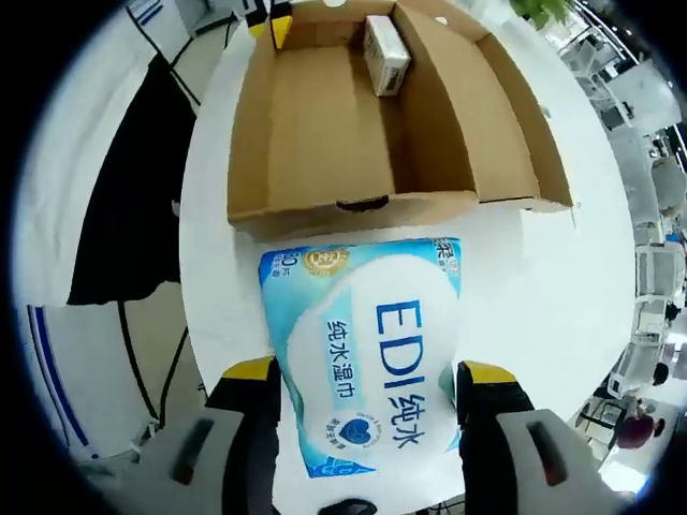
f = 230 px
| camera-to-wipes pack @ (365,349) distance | 8.4 cm |
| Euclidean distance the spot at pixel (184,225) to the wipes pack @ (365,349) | 23.2 cm |
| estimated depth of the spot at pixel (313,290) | 8.8 cm |
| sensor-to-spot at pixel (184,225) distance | 18.8 cm |
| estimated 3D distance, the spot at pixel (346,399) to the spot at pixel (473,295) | 19.4 cm |
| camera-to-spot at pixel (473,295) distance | 22.4 cm |
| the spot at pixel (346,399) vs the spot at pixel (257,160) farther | the spot at pixel (257,160) |
